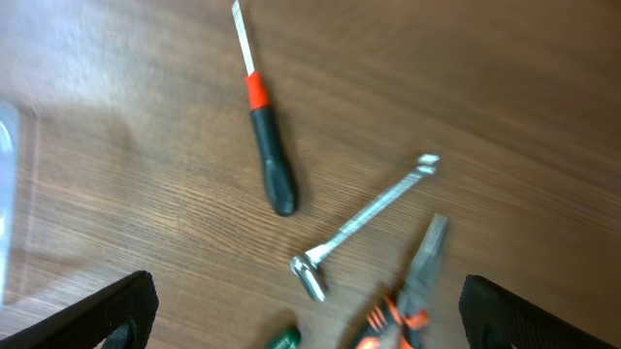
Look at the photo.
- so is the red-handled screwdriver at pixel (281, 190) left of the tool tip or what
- yes
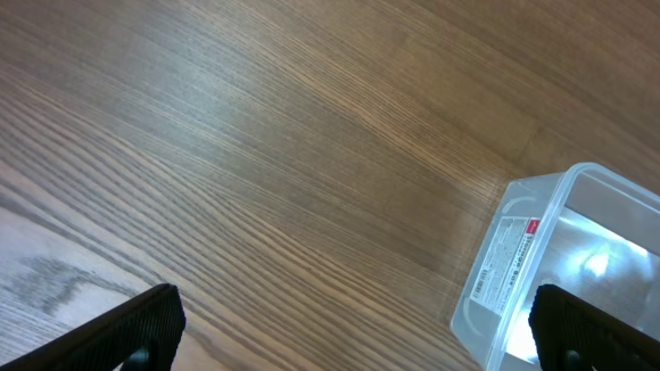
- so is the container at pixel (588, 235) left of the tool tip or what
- no
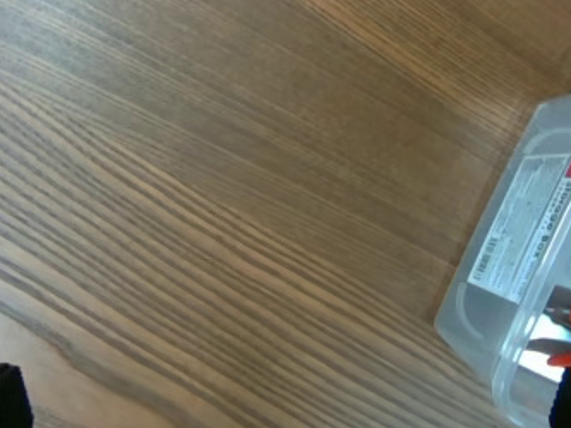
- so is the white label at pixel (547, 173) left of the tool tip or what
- no
